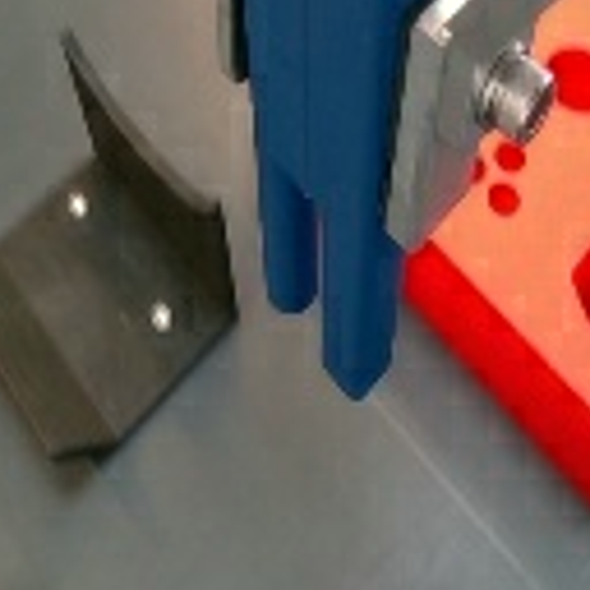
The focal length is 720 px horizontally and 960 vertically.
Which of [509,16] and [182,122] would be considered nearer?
[509,16]

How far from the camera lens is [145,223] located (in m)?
0.390

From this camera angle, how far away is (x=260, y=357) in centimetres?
36.6

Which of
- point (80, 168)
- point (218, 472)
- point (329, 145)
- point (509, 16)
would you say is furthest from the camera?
point (80, 168)

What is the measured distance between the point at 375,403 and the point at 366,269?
8.43 inches

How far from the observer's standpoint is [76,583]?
12.72 inches

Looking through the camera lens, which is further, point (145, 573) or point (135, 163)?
point (135, 163)

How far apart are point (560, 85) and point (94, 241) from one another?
0.255 metres

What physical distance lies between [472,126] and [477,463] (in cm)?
25.0

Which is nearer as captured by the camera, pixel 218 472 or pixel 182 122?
pixel 218 472

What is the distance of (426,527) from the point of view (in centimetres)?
32.8

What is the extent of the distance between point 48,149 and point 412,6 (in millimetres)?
362

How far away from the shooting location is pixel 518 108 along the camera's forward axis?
0.338ft

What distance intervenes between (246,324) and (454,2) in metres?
0.279

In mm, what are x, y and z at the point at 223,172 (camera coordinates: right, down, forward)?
(-41, -53, 415)

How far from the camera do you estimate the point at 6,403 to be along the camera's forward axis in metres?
0.360

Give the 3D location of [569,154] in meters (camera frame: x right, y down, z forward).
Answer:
(0.133, -0.051, 0.348)

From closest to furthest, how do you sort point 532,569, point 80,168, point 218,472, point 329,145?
point 329,145 → point 532,569 → point 218,472 → point 80,168

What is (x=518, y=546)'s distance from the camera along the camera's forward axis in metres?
0.323

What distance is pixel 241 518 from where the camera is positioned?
33.3 cm

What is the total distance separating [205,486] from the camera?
0.339 m

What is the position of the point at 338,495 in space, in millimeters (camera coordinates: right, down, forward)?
(20, 69, 335)

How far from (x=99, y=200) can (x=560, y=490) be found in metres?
0.263
